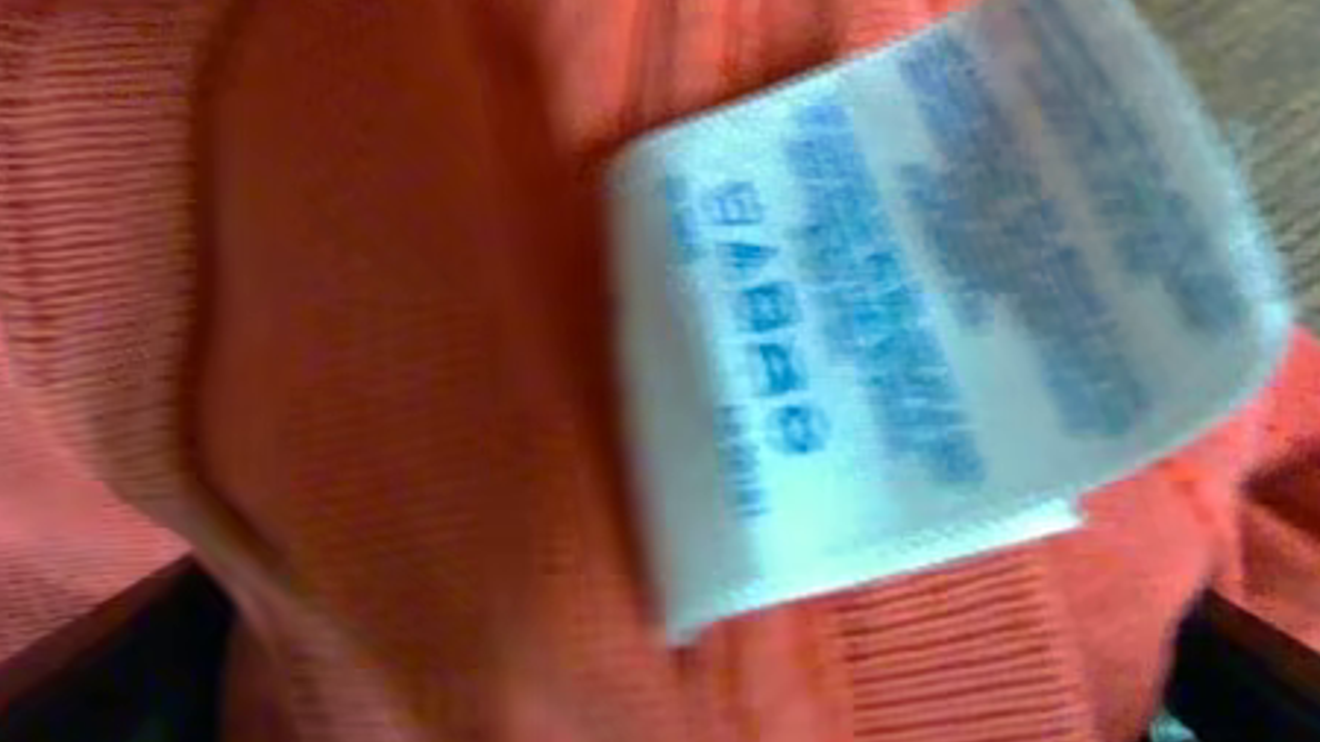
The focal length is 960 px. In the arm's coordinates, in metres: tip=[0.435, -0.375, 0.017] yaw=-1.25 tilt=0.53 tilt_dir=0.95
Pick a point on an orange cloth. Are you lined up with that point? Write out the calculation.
Orange cloth: pixel (168, 195)
Spot straight below the gripper: (659, 596)
Error right in the image ≈ -0.030 m
Error up in the image ≈ 0.039 m
Image right, in the arm's axes = (cos(yaw), sin(yaw)) = (cos(-1.25), sin(-1.25)) = (0.315, -0.949)
Image up, in the arm's axes = (-sin(yaw), cos(yaw)) = (0.949, 0.315)
Move = error right × image right + error up × image up = -0.030 × (0.315, -0.949) + 0.039 × (0.949, 0.315) = (0.028, 0.041) m
Target = tip + move = (0.435, -0.375) + (0.028, 0.041) = (0.463, -0.334) m
Length of the move = √(0.028² + 0.041²) = 0.050 m
Lined up (within 0.02 m)? 0.050 ≥ 0.02, so no
